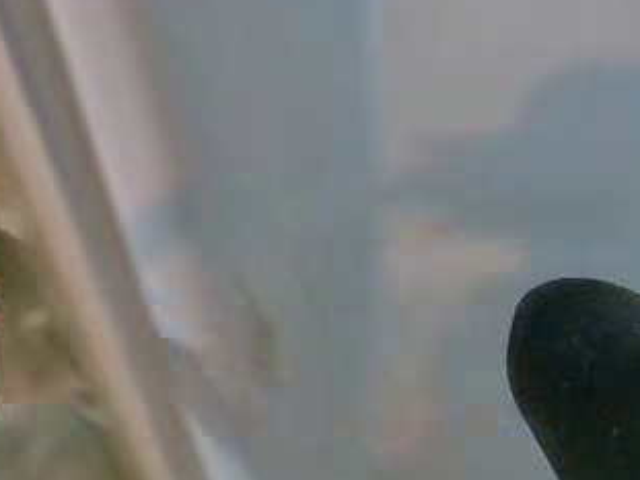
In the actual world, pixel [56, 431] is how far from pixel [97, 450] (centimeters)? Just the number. 3.6
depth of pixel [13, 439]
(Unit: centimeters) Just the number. 42.4
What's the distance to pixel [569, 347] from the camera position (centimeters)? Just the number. 9.3
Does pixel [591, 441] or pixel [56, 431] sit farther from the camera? pixel [56, 431]
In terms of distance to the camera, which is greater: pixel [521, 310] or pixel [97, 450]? pixel [97, 450]
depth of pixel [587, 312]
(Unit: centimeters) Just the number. 9.2
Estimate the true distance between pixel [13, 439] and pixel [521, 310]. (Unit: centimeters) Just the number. 38.3
